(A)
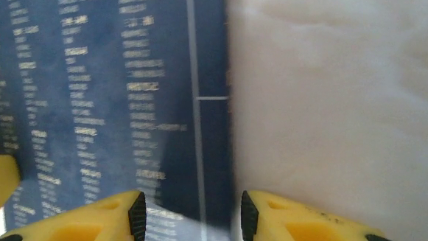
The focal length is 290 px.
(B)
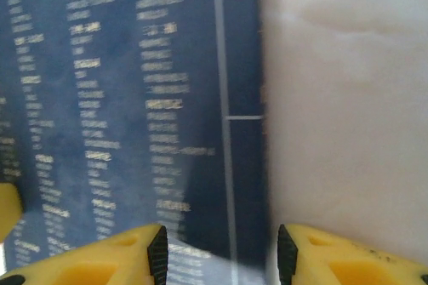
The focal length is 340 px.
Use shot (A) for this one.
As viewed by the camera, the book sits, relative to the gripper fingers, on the left.
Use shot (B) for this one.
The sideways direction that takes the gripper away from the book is right.
